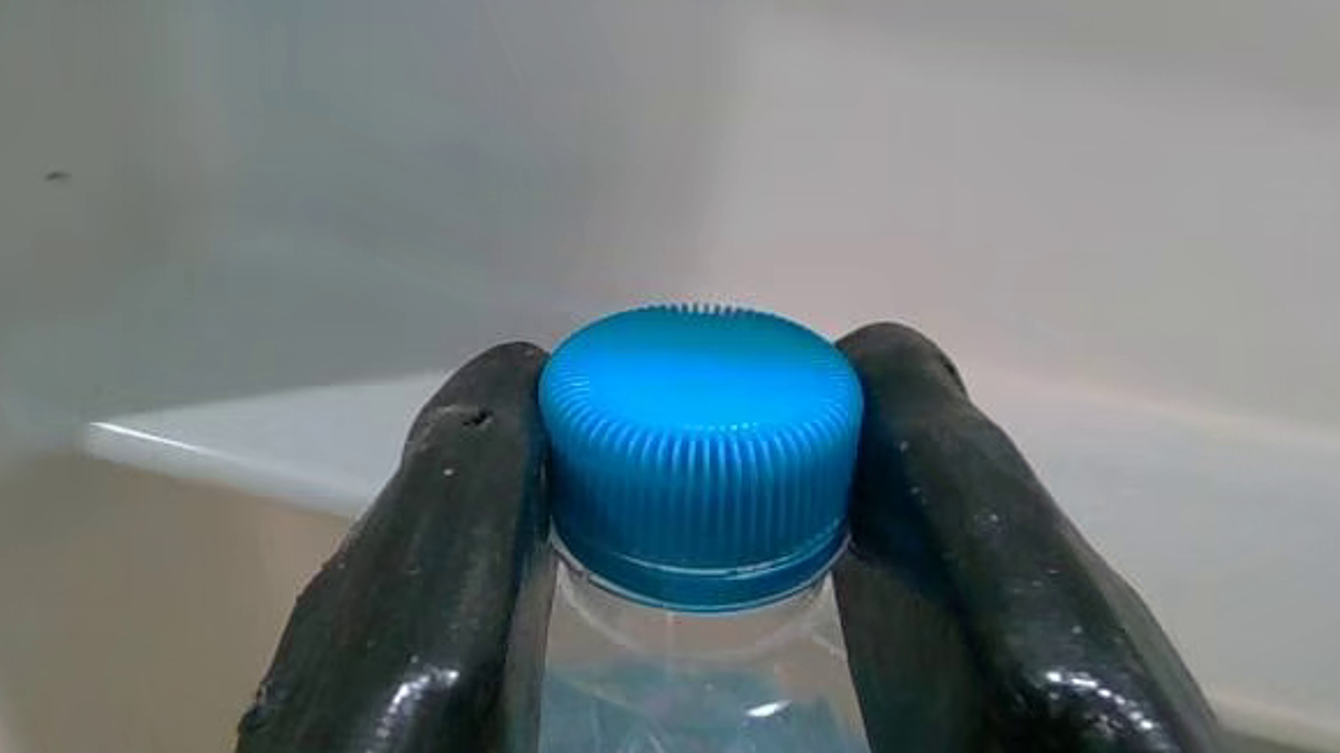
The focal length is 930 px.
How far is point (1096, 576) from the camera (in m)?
0.062
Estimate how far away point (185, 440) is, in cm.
16.2
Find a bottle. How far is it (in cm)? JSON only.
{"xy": [680, 520], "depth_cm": 7.5}
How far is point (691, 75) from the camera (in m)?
0.167
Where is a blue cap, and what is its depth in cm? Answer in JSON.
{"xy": [701, 423], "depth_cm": 7.6}
